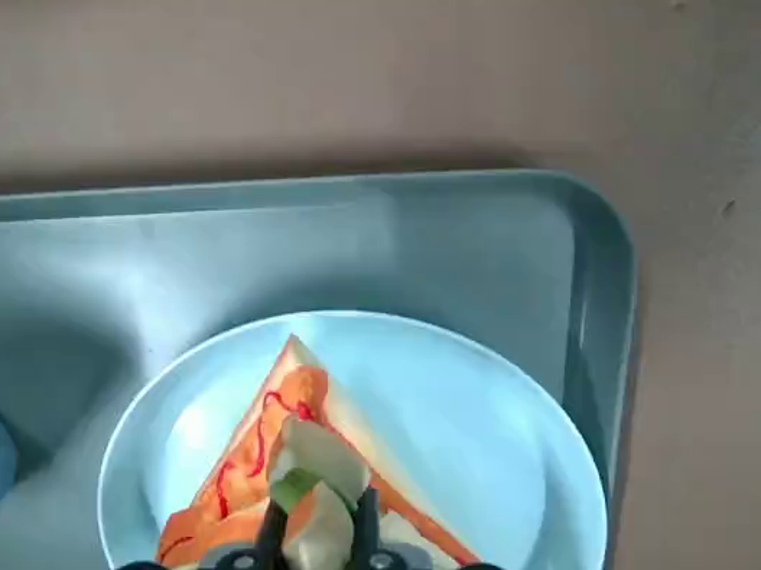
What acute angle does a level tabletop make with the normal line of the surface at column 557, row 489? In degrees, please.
62 deg
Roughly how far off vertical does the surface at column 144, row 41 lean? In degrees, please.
90 deg
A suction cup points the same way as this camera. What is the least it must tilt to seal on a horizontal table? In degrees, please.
17 deg
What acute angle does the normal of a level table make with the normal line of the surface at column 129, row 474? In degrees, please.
43 deg
